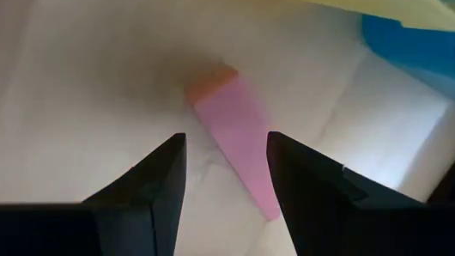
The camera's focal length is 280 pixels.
Along where the gripper points, the separation between its tips and the pink block is 1.2 centimetres.
In the wrist camera view, aligning the jaws with the pink block takes a move of 0.3 centimetres to the right and 1.2 centimetres up.
